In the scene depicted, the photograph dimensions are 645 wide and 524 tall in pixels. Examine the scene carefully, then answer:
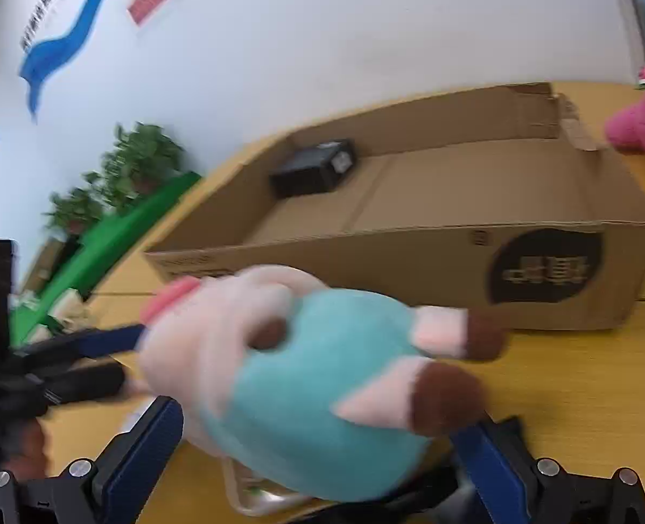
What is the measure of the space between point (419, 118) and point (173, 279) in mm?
393

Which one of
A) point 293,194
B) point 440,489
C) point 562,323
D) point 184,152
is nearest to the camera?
point 440,489

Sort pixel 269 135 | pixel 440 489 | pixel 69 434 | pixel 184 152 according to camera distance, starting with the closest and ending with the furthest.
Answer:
pixel 440 489 → pixel 69 434 → pixel 269 135 → pixel 184 152

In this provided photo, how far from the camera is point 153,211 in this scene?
1194mm

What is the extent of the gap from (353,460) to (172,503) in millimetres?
174

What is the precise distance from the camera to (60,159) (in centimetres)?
166.3

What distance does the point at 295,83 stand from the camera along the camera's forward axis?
0.935 metres

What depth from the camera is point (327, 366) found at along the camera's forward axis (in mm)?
103

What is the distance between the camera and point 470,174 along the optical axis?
0.350 meters

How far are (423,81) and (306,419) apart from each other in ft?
3.064

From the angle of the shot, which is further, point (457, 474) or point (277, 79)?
point (277, 79)

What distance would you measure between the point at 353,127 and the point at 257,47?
662 millimetres

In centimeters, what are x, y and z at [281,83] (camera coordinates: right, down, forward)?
(-12.6, -57.7, 94.8)

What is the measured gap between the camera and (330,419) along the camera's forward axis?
9.8cm

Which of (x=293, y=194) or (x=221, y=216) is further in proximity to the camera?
(x=293, y=194)

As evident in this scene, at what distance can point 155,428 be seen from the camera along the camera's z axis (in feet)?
0.270

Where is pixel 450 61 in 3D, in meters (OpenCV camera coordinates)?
(0.342, -0.546, 0.720)

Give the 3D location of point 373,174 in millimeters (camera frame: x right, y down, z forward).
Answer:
(71, -123, 446)

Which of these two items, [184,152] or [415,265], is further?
[184,152]

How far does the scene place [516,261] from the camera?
15.6 cm

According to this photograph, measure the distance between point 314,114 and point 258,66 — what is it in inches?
9.87

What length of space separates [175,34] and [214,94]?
0.300m

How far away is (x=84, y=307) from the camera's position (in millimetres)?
489
